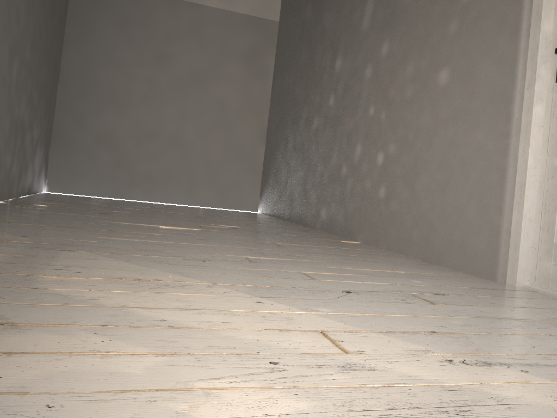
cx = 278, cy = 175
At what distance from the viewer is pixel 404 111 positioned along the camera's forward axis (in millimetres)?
3256

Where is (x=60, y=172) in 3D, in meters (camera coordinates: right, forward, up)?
(-2.62, 5.78, 0.05)

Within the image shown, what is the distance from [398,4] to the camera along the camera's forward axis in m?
3.51

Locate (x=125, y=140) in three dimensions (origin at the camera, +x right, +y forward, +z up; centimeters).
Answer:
(-191, 600, 44)

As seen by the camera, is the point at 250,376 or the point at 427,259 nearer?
the point at 250,376

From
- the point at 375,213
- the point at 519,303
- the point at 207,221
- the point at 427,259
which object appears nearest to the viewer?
the point at 519,303

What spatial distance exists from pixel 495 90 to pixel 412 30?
3.32 ft

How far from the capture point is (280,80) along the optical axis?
6.18 m

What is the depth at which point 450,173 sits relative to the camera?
2.73 metres

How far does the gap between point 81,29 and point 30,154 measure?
1.99 metres

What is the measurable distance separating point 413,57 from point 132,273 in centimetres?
243

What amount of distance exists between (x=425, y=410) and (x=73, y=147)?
5782mm

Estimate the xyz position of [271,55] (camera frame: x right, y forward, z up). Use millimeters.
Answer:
(-100, 6564, 1640)

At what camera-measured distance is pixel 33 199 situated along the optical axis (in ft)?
14.1

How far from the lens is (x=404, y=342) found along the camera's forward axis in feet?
3.71

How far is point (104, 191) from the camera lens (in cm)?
593

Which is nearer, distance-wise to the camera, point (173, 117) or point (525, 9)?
point (525, 9)

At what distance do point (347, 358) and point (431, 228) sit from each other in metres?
2.01

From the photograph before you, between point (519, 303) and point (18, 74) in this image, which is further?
point (18, 74)

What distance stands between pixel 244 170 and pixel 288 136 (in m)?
1.10

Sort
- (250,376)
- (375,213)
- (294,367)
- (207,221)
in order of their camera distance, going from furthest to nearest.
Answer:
(207,221), (375,213), (294,367), (250,376)

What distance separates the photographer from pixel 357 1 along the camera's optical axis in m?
4.19

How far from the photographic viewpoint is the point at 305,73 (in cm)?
528
